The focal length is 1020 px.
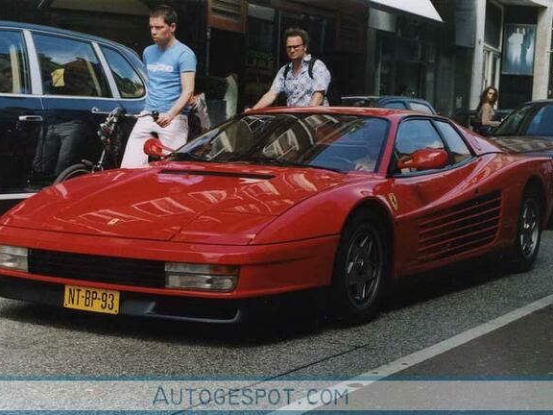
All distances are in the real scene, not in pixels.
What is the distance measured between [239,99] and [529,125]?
19.9 ft

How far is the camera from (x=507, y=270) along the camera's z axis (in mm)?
8231

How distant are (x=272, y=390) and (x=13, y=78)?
4.20 m

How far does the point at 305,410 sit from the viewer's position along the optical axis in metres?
4.25

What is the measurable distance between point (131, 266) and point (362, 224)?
1417 mm

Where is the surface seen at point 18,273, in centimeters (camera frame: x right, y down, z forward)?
(-140, 36, 553)

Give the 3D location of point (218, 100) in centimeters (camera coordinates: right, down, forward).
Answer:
(-94, -174, 1660)

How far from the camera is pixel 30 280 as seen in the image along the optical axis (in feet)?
18.1

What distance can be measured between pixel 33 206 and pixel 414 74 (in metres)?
22.8

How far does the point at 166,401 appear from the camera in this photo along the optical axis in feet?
14.3

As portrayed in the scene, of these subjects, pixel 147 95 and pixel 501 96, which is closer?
pixel 147 95

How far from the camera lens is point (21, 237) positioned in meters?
5.51

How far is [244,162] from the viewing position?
6456mm

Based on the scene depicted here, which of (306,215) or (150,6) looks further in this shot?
(150,6)

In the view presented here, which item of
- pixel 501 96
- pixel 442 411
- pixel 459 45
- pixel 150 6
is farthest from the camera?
pixel 501 96

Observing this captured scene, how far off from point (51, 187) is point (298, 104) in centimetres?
387

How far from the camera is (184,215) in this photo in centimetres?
540

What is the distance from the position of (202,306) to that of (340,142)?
5.91 ft

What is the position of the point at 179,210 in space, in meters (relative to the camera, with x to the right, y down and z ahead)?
(-0.52, 0.02, 5.47)

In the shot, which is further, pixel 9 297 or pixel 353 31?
pixel 353 31

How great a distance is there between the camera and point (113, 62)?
8.76m

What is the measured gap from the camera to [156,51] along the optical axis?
8665mm

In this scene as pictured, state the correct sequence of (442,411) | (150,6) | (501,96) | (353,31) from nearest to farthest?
(442,411)
(150,6)
(353,31)
(501,96)
